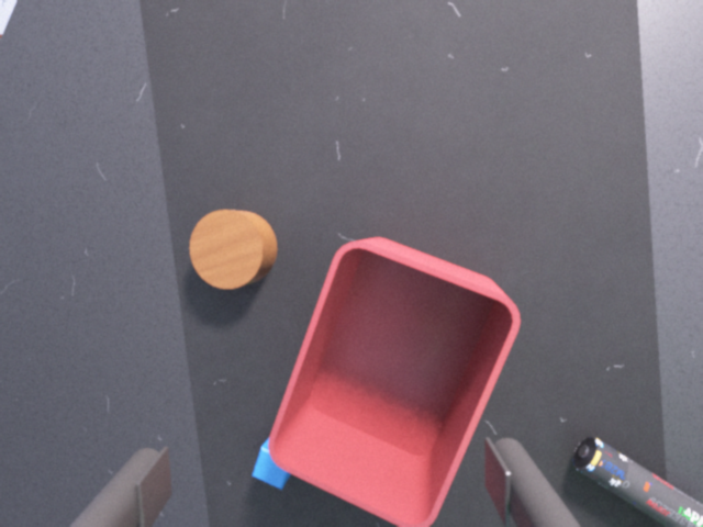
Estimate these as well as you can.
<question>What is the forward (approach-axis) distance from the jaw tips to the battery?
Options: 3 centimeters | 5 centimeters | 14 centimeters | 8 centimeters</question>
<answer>8 centimeters</answer>
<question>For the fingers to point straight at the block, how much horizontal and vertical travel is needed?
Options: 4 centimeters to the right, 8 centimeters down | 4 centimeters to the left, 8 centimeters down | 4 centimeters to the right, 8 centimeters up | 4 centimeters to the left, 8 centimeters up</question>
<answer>4 centimeters to the left, 8 centimeters down</answer>
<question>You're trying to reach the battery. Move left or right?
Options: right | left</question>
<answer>right</answer>
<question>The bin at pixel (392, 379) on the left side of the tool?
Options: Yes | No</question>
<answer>No</answer>
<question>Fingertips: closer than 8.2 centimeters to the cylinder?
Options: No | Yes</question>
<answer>No</answer>
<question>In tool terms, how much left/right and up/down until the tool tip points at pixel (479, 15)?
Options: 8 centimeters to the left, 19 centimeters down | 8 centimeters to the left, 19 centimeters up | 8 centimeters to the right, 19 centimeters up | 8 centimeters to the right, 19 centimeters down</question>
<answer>8 centimeters to the right, 19 centimeters up</answer>
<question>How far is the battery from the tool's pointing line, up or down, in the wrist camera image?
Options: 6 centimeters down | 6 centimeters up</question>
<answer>6 centimeters down</answer>
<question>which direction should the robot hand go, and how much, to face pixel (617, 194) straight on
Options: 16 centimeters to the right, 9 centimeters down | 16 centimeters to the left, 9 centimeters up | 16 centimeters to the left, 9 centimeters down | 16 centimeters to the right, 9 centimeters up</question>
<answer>16 centimeters to the right, 9 centimeters up</answer>
